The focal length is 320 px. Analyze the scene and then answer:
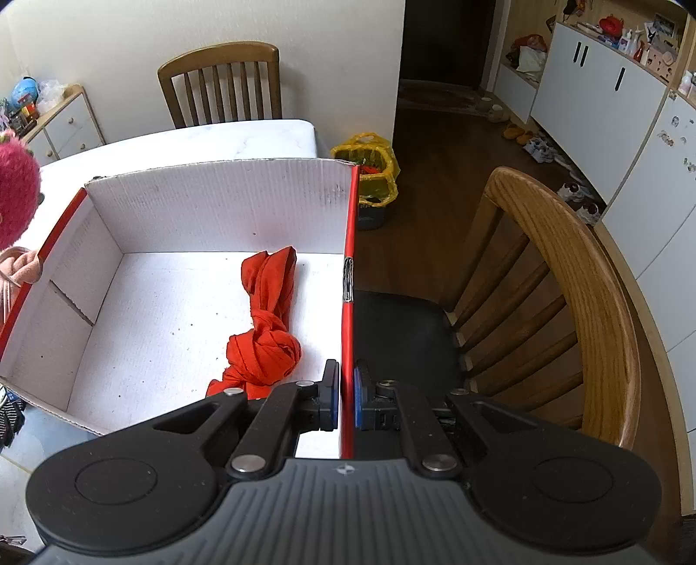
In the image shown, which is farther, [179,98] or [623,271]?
[623,271]

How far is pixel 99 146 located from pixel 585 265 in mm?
1647

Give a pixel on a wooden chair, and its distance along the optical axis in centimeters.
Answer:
(565, 278), 32.4 centimeters

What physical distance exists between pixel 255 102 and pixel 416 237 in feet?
2.702

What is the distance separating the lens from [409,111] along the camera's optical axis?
201.9 centimetres

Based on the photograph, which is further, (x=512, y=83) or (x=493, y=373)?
(x=512, y=83)

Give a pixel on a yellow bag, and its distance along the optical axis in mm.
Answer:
(370, 160), 1221 mm

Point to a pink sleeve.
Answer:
(19, 265)

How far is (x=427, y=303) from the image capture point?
2.190ft

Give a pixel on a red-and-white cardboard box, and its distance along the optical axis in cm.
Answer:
(217, 200), 25.8 cm

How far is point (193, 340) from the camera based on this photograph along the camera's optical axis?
0.855 ft

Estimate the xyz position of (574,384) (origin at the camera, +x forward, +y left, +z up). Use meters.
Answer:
(0.285, -0.256, -0.108)

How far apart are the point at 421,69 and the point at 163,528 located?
2.980 meters

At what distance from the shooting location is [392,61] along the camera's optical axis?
37.96 inches

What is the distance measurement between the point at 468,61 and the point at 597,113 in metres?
1.429

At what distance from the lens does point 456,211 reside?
1408 mm

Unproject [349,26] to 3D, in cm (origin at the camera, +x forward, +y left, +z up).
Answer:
(84.6, -1.9, 88.9)

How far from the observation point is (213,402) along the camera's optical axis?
7.8cm

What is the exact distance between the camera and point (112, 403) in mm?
222

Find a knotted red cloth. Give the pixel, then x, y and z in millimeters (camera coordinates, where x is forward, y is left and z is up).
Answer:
(265,321), at (234, 58, -25)

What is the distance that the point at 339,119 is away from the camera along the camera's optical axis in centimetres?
116.7
